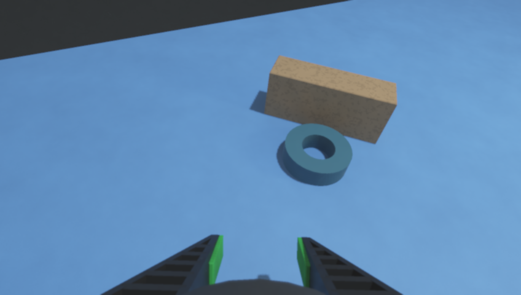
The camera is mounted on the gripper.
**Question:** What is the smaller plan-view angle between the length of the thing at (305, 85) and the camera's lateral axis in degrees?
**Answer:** 17°.

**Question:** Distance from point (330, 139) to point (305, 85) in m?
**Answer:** 0.059 m.

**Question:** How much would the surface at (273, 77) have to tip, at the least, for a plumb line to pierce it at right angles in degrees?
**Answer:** 89°.

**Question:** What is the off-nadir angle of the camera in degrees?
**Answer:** 43°.

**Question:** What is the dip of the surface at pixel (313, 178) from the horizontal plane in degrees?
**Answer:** 90°.

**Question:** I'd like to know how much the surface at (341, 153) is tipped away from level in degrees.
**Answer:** 0°.

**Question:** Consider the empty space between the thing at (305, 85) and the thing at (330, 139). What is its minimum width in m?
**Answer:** 0.014 m.

